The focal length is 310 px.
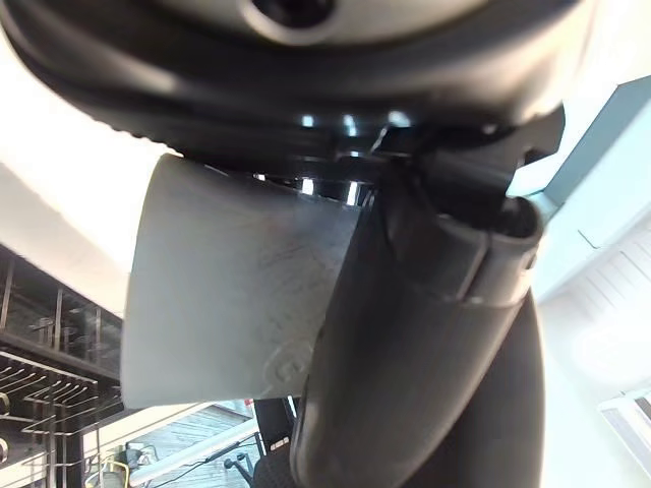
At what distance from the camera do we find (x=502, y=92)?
46 millimetres

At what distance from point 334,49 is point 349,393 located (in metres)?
0.061

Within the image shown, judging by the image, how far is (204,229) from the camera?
0.237 ft

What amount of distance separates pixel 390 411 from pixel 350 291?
2.5 centimetres

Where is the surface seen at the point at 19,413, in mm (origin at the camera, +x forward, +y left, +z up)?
(465, 493, -244)

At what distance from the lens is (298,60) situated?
45mm

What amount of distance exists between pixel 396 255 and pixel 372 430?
0.038 m

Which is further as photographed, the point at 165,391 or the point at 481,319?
the point at 165,391

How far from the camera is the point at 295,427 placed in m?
0.081

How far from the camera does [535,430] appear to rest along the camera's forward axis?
63 millimetres

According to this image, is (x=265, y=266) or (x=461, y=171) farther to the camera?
(x=265, y=266)

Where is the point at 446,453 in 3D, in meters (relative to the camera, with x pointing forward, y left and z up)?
(0.066, -0.023, -0.042)

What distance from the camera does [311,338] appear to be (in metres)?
0.078

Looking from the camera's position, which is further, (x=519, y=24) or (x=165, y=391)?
(x=165, y=391)

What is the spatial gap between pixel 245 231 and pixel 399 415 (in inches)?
2.06

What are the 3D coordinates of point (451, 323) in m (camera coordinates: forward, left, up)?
(0.054, -0.019, -0.012)

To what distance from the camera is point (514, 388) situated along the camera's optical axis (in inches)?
2.45

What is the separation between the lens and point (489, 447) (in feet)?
0.207

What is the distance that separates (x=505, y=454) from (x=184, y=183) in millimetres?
91

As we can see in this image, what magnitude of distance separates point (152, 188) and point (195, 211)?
11 mm

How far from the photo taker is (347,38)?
0.138 ft
